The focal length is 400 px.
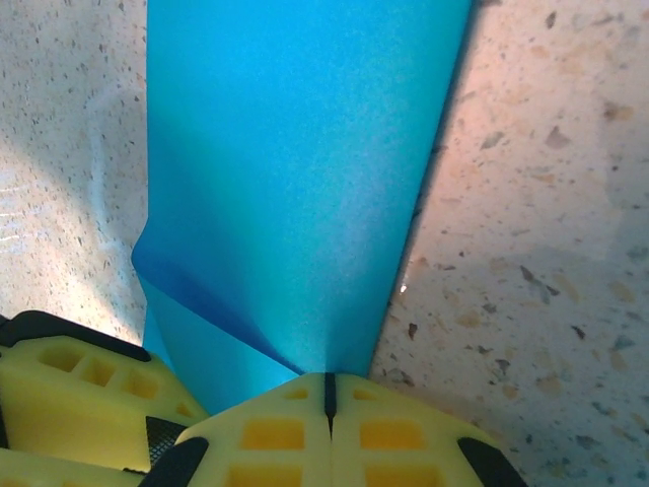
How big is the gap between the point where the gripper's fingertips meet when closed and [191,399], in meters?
0.051

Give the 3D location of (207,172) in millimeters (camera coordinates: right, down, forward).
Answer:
(-33, -21, 109)

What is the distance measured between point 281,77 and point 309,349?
0.064 meters

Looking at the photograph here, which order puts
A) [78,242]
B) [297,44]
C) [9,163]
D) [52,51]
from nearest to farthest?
[297,44]
[52,51]
[78,242]
[9,163]

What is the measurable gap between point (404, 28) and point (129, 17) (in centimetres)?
9.6

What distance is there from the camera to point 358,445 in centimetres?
6.0

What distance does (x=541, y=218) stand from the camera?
6.1 cm

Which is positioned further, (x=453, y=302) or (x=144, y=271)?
(x=144, y=271)

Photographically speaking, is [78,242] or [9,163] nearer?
[78,242]

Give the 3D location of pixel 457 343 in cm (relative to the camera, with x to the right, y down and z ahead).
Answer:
(2.5, 1.8, 7.5)

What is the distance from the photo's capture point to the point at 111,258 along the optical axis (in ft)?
0.549

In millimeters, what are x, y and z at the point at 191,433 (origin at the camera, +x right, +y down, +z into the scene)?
(-22, 30, 64)

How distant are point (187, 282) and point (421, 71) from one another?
3.80 inches

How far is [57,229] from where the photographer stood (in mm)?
202

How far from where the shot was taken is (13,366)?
0.099m

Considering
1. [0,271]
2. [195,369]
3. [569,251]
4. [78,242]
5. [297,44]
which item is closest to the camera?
[569,251]

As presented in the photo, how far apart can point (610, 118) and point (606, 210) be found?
1.3cm

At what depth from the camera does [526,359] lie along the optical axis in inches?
2.65

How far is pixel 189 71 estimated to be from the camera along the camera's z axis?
0.105 metres

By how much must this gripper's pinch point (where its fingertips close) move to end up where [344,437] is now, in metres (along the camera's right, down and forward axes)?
(0.002, -0.004, -0.030)

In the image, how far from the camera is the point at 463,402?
0.252 feet

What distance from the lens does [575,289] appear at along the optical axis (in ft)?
0.197

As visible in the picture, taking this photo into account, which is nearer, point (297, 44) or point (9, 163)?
point (297, 44)

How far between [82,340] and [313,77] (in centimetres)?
10.3

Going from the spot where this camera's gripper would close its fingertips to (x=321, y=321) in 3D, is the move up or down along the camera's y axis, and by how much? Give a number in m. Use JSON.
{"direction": "up", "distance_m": 0.017}

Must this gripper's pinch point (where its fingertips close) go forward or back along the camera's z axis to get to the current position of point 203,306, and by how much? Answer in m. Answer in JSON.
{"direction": "forward", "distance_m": 0.032}
